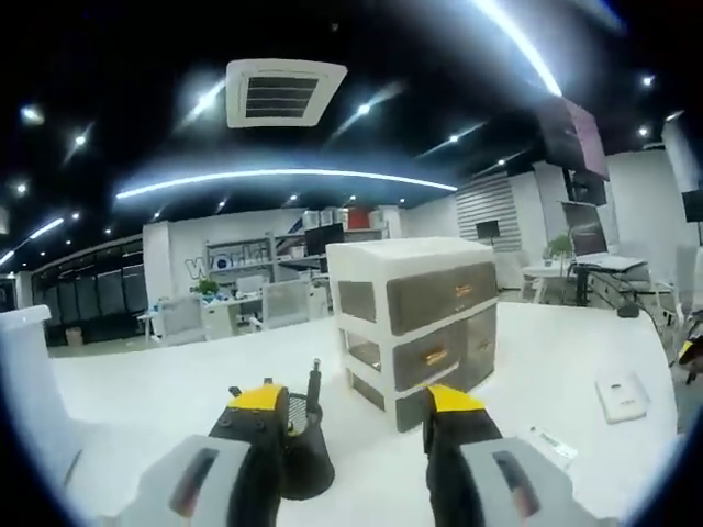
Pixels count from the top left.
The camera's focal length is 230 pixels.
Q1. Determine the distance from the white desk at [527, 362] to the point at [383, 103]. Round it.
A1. 287 cm

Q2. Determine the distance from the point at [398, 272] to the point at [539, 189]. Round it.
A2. 525 cm

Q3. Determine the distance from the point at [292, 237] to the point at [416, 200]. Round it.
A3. 341 cm

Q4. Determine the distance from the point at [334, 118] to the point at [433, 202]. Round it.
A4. 388 cm

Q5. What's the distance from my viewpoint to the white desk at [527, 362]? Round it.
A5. 34 cm

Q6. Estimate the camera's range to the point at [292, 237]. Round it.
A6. 509 cm

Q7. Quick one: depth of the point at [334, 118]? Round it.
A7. 236 cm

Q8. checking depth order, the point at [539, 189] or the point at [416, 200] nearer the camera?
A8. the point at [539, 189]

